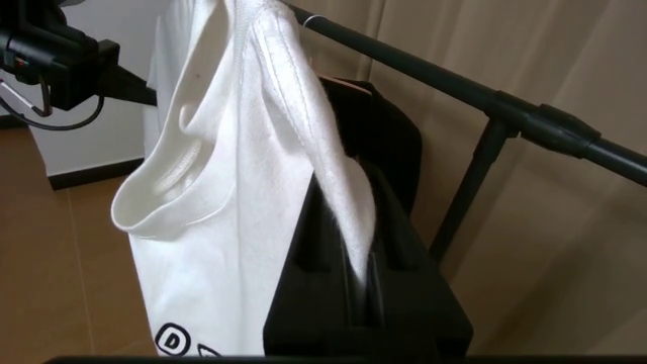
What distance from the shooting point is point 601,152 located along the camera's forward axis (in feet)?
0.88

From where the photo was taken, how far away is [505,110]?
32.0 centimetres
